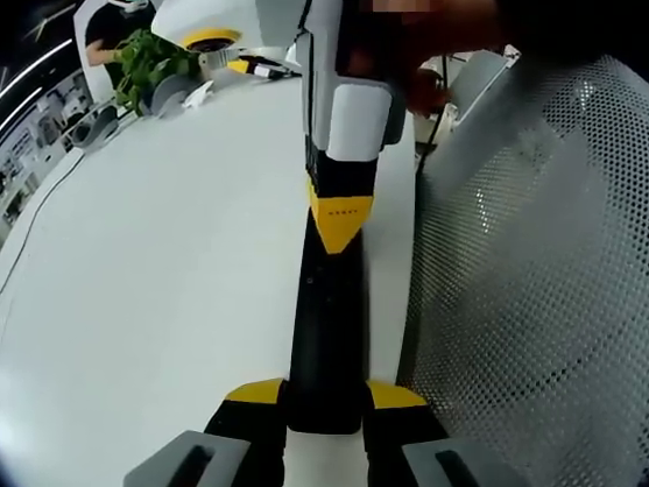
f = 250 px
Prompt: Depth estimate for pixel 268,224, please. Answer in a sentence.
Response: From the lens, pixel 268,224 is about 0.190 meters away.

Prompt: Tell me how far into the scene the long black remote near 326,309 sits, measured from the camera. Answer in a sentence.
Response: From the viewpoint of this photo, the long black remote near 326,309 is 0.133 meters away.

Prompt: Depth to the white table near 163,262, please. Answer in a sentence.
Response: From the viewpoint of this photo, the white table near 163,262 is 0.172 meters away.

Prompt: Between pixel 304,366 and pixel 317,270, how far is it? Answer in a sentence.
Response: Going straight from pixel 317,270 to pixel 304,366 covers 0.057 meters.

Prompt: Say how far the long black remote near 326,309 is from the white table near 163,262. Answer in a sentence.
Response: The white table near 163,262 lies at a distance from the long black remote near 326,309 of about 0.141 meters.

